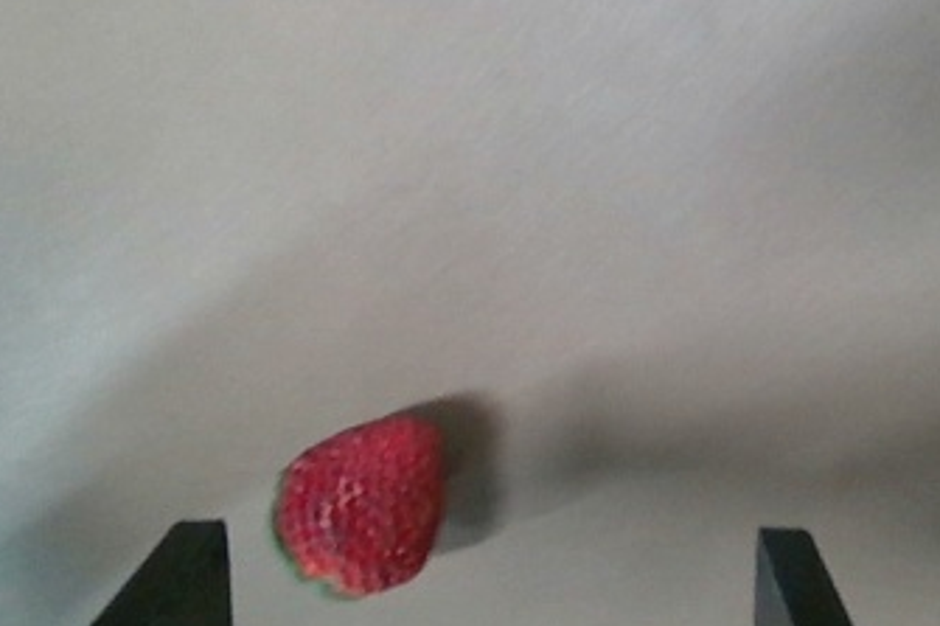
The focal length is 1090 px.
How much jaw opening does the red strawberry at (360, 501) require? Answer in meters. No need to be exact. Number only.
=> 0.03
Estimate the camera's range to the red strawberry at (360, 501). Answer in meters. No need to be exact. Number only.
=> 0.19
